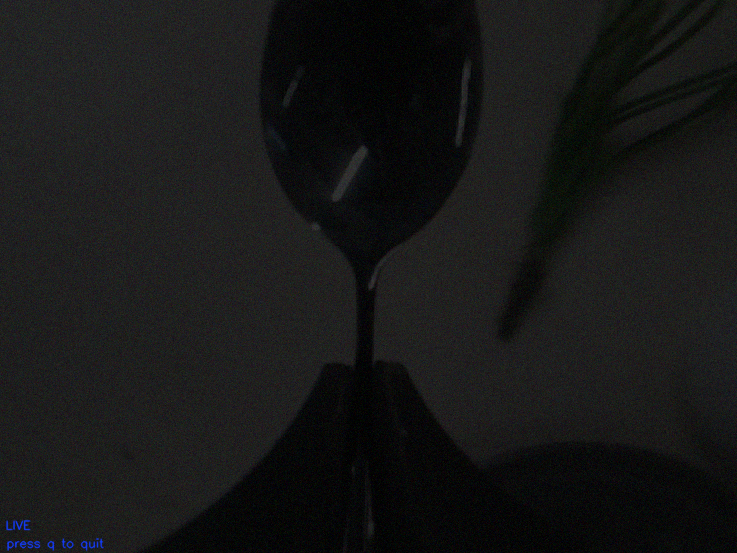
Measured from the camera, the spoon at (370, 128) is 10 cm away.
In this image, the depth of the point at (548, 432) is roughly 25 cm.
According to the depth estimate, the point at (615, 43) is 24 cm from the camera.
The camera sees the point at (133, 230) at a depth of 22 cm.
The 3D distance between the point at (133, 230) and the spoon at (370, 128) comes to 15 cm.
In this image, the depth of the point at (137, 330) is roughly 22 cm.
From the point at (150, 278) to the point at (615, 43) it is 21 cm.
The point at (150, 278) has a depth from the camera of 22 cm.
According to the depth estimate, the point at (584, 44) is 24 cm from the camera.
